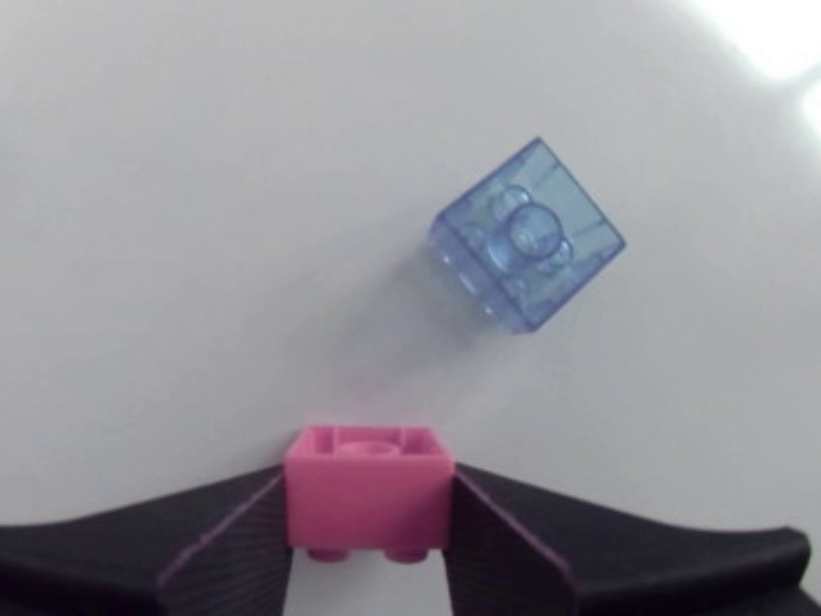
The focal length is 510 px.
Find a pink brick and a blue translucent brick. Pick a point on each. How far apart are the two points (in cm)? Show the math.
Pink brick: pixel (366, 474), depth ≈ 9.3 cm
Blue translucent brick: pixel (525, 235), depth ≈ 10.2 cm
Offset in the image plane ≈ 5.8 cm
Depth offset = 10.2 − 9.3 = 0.9 cm
Total distance = √(offset in the image plane² + depth offset²) = √(5.8² + 0.9²) = 5.9 cm
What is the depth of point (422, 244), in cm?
12.3
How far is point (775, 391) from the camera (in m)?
0.123
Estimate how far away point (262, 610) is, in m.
0.077
